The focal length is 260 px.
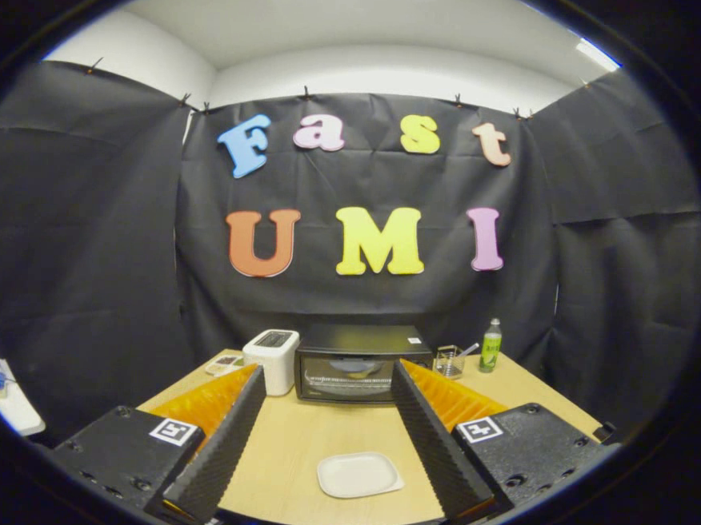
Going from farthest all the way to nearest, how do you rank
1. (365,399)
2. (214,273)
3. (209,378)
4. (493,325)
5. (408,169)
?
(408,169) → (214,273) → (493,325) → (209,378) → (365,399)

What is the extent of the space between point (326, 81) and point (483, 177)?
42.11 inches

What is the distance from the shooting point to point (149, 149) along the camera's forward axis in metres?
0.776

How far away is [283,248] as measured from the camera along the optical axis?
102.5 cm

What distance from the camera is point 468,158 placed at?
1.092m

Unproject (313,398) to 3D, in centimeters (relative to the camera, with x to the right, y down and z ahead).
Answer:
(-8.7, 39.2, 57.3)

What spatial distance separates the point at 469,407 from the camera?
0.087 m

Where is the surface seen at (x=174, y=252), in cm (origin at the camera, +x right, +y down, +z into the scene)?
(-75.9, -6.0, 95.1)

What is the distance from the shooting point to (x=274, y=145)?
1.091 meters

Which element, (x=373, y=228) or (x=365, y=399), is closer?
(x=365, y=399)

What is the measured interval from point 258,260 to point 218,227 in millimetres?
262

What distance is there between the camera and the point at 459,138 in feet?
3.641

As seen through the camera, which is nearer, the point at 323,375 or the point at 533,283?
the point at 323,375

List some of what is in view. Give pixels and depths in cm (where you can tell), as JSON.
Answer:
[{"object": "green bottle", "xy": [491, 347], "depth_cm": 70.0}, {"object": "table", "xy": [290, 445], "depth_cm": 39.8}, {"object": "black toaster oven", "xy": [363, 363], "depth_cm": 55.9}, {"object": "white toaster", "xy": [272, 359], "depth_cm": 58.2}, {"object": "white square plate", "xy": [359, 475]}]

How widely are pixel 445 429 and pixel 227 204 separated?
1.190m

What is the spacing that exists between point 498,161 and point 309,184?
954 millimetres

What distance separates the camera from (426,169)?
110.2 centimetres

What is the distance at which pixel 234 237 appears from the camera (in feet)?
3.346
